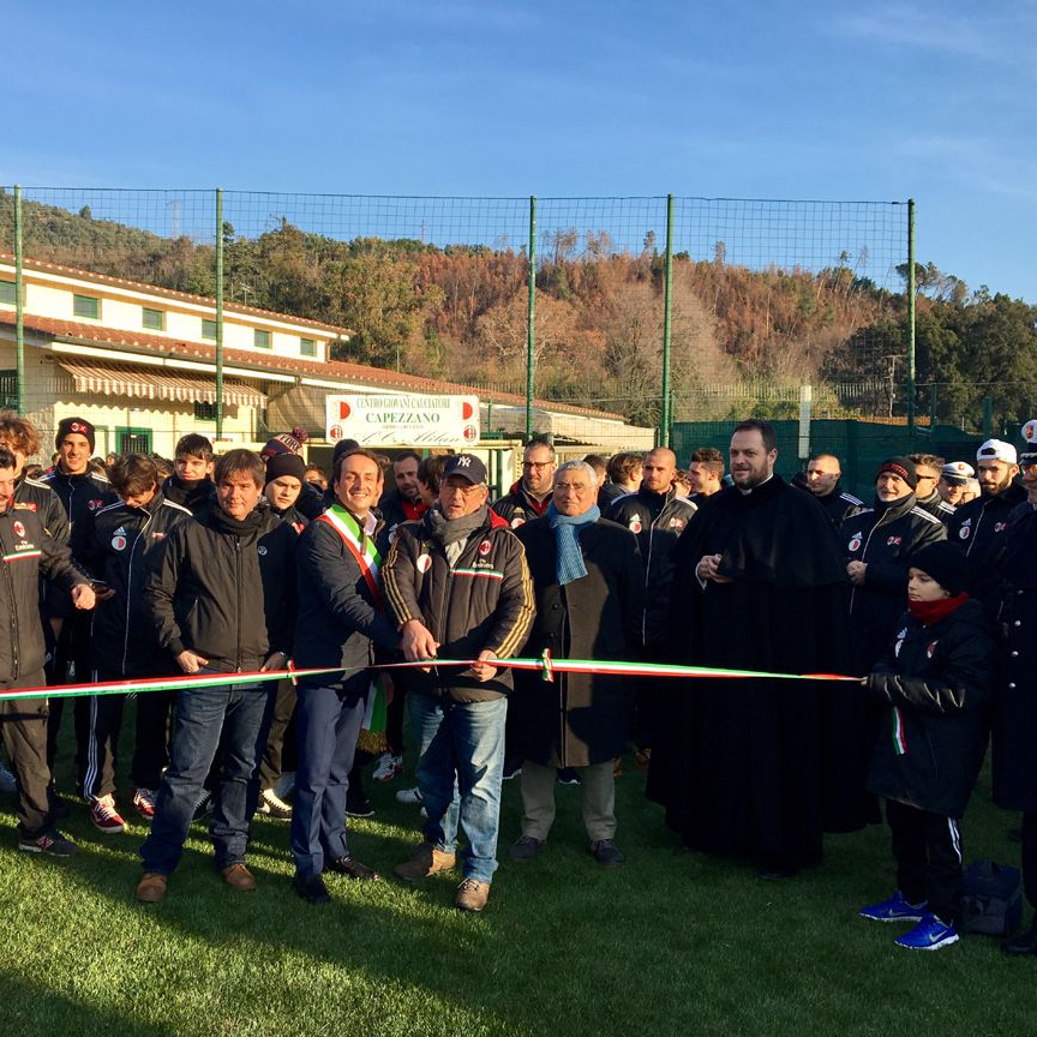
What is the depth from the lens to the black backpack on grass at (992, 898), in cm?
452.7
